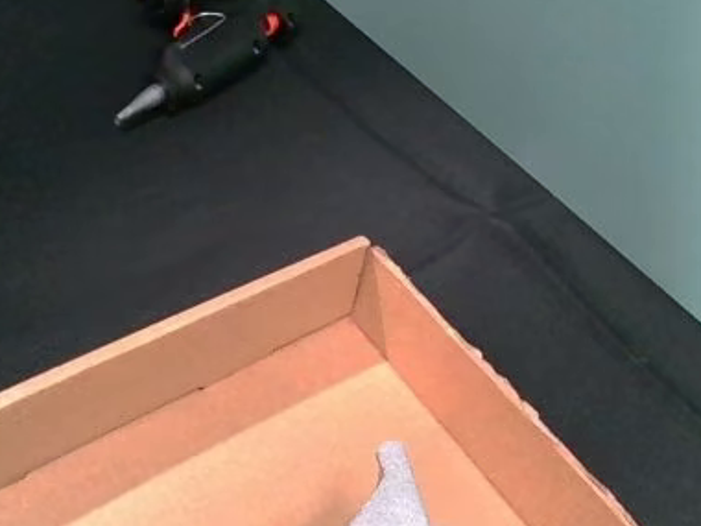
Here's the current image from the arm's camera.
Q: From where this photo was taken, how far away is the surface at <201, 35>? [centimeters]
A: about 35.3 centimetres
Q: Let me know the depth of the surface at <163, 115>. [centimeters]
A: about 34.6 centimetres
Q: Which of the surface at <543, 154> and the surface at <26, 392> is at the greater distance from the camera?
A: the surface at <543, 154>
